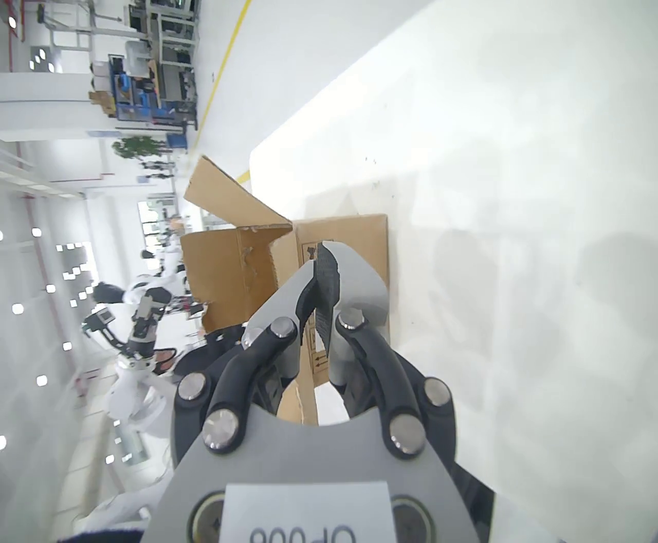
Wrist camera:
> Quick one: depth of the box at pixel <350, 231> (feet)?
About 1.1 ft.
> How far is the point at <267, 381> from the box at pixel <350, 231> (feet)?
About 0.9 ft.
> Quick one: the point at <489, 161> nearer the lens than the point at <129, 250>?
Yes.
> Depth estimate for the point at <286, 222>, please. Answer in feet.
About 1.0 ft.
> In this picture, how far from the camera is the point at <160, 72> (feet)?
About 13.9 ft.
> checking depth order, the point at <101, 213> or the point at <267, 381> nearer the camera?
The point at <267, 381>.
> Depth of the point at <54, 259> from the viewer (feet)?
About 19.7 ft.
